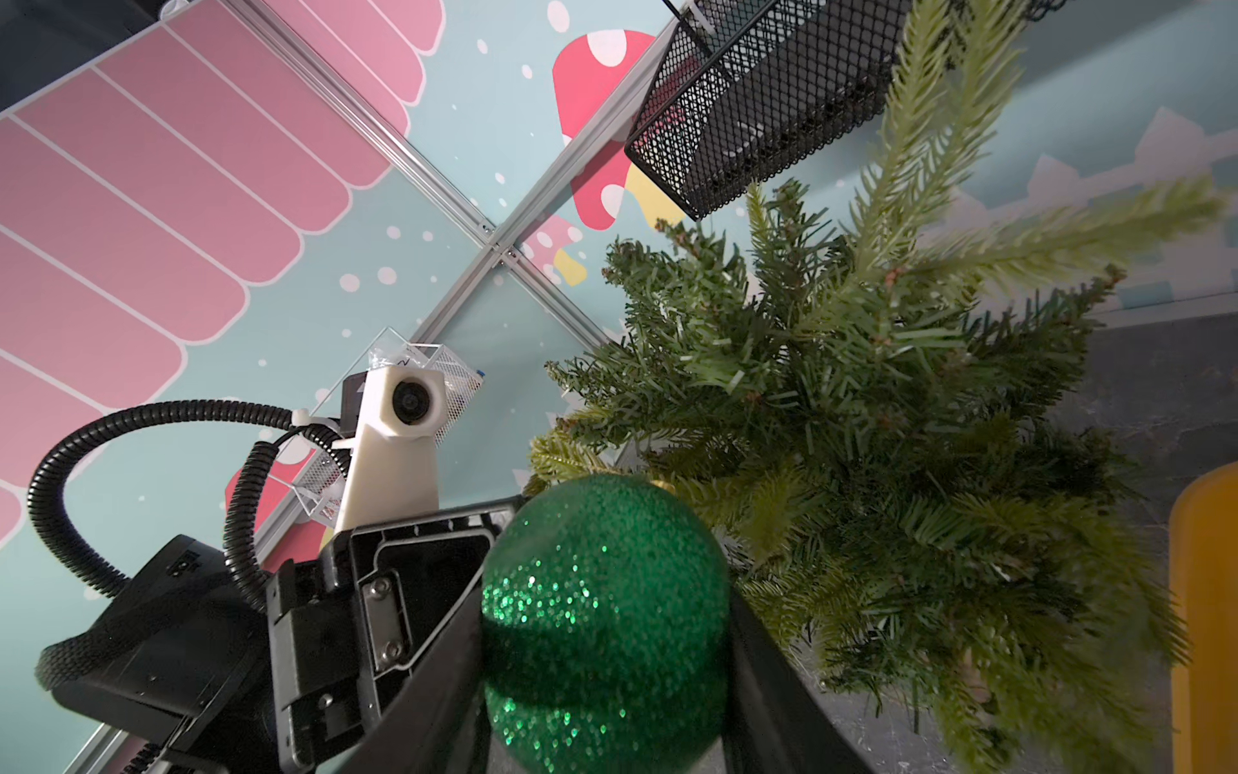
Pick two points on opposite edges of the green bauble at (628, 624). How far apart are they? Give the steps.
True span ≈ 4.6 cm
Endpoints: (483, 624), (727, 624)
Span in pixels = 727 - 483 = 244 px
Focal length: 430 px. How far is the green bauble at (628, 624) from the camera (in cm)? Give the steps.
Distance = focal length × true span / span in pixels = 430 × 4.6 / 244 = 8.1 cm
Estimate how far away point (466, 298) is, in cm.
77.5
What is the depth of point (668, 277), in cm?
16.3
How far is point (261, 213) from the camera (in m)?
0.639
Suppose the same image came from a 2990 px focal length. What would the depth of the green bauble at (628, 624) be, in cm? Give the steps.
Distance = focal length × true span / span in pixels = 2990 × 4.6 / 244 = 56.4 cm
